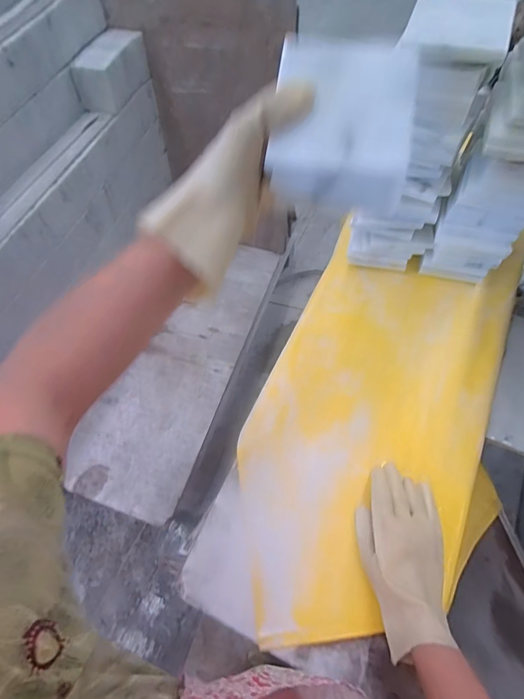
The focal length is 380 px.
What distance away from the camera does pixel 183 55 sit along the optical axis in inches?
40.97

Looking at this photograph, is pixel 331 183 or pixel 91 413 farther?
pixel 91 413

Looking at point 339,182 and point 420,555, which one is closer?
point 339,182

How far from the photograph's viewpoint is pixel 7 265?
85.6cm

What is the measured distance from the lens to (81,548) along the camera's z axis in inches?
48.73

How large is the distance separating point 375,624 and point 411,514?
131 millimetres

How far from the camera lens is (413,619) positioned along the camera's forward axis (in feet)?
1.293

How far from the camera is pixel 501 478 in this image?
46.74 inches

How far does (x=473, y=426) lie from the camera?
1.764 ft

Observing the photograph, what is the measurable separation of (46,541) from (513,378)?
69.5 centimetres

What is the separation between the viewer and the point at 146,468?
1096 mm

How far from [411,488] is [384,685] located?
214 millimetres

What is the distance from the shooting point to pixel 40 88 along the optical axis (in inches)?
35.86

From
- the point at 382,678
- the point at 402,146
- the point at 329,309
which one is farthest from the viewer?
the point at 329,309

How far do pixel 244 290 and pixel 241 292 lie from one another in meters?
0.012

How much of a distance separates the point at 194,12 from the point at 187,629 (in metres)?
1.680

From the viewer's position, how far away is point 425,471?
522 mm

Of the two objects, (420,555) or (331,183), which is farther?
(420,555)

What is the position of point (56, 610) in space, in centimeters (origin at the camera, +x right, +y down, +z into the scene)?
(-10.0, 12.7, 18.4)

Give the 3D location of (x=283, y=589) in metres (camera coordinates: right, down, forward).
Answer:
(0.027, 0.300, 0.475)

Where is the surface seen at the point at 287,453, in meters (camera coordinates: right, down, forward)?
(0.037, 0.151, 0.548)

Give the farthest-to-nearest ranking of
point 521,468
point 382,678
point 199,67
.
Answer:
point 521,468
point 199,67
point 382,678

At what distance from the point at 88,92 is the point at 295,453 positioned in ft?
3.557
